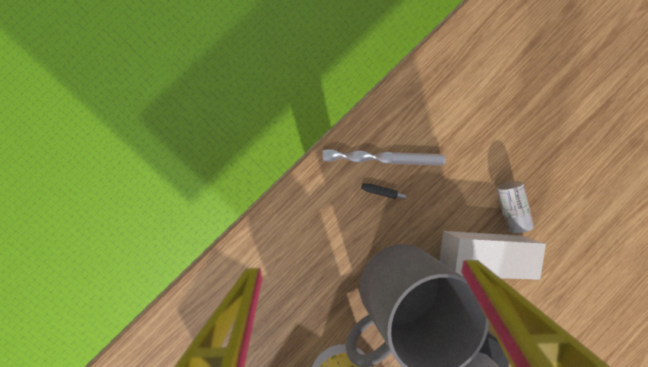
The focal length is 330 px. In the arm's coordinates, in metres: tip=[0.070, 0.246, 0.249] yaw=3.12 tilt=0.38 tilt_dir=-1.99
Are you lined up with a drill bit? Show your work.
Drill bit: at (387, 157)
Spot straight below the gripper: (298, 185)
Gap right in the picture ≈ 0.091 m
Gap up in the picture ≈ 0.024 m
Picture right, in the arm's axes = (cos(yaw), sin(yaw)) = (cos(3.12), sin(3.12)) = (-1.000, 0.022)
Picture up, in the arm's axes = (-sin(yaw), cos(yaw)) = (-0.022, -1.000)
Move = gap right × picture right + gap up × picture up = 0.091 × (-1.000, 0.022) + 0.024 × (-0.022, -1.000) = (-0.092, -0.022) m
Target = tip + move = (0.070, 0.246) + (-0.092, -0.022) = (-0.022, 0.224) m
Distance to move = √((-0.092)² + (-0.022)²) = 0.095 m
Lined up (within 0.02 m)? 0.095 ≥ 0.02, so no
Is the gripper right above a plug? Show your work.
Plug: at (382, 191)
Spot straight below the gripper: (298, 185)
Gap right in the picture ≈ 0.084 m
Gap up in the picture ≈ -0.010 m
Picture right, in the arm's axes = (cos(yaw), sin(yaw)) = (cos(3.12), sin(3.12)) = (-1.000, 0.022)
Picture up, in the arm's axes = (-sin(yaw), cos(yaw)) = (-0.022, -1.000)
Move = gap right × picture right + gap up × picture up = 0.084 × (-1.000, 0.022) + (-0.010) × (-0.022, -1.000) = (-0.084, 0.012) m
Target = tip + move = (0.070, 0.246) + (-0.084, 0.012) = (-0.014, 0.258) m
Distance to move = √((-0.084)² + 0.012²) = 0.085 m
Lined up (within 0.02 m)? 0.085 ≥ 0.02, so no
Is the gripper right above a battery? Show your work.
Battery: at (515, 207)
Spot straight below the gripper: (298, 185)
Gap right in the picture ≈ 0.224 m
Gap up in the picture ≈ -0.033 m
Picture right, in the arm's axes = (cos(yaw), sin(yaw)) = (cos(3.12), sin(3.12)) = (-1.000, 0.022)
Picture up, in the arm's axes = (-sin(yaw), cos(yaw)) = (-0.022, -1.000)
Move = gap right × picture right + gap up × picture up = 0.224 × (-1.000, 0.022) + (-0.033) × (-0.022, -1.000) = (-0.223, 0.038) m
Target = tip + move = (0.070, 0.246) + (-0.223, 0.038) = (-0.153, 0.284) m
Distance to move = √((-0.223)² + 0.038²) = 0.226 m
Lined up (within 0.02 m)? 0.226 ≥ 0.02, so no
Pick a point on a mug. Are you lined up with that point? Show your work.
Mug: at (422, 316)
Spot straight below the gripper: (298, 185)
Gap right in the picture ≈ 0.129 m
Gap up in the picture ≈ -0.151 m
Picture right, in the arm's axes = (cos(yaw), sin(yaw)) = (cos(3.12), sin(3.12)) = (-1.000, 0.022)
Picture up, in the arm's axes = (-sin(yaw), cos(yaw)) = (-0.022, -1.000)
Move = gap right × picture right + gap up × picture up = 0.129 × (-1.000, 0.022) + (-0.151) × (-0.022, -1.000) = (-0.126, 0.154) m
Target = tip + move = (0.070, 0.246) + (-0.126, 0.154) = (-0.056, 0.400) m
Distance to move = √((-0.126)² + 0.154²) = 0.199 m
Lined up (within 0.02 m)? 0.199 ≥ 0.02, so no
